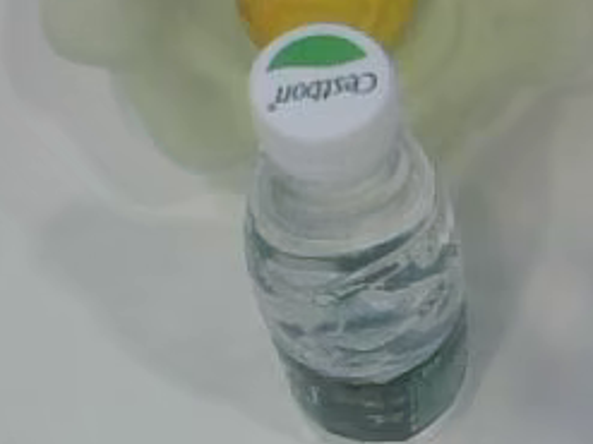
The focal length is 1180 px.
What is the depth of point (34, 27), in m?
0.483
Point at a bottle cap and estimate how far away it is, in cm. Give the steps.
Location: (322, 80)
Edge pixels: (307, 27), (345, 179)
Span in the image = sqrt((345 - 307)**2 + (179 - 27)**2) = 157 px
True span ~ 3.3 cm
Distance = focal length * true span / span in the image = 1180 * 3.3 / 157 = 24.8 cm
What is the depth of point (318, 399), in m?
0.351
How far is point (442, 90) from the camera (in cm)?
46.0
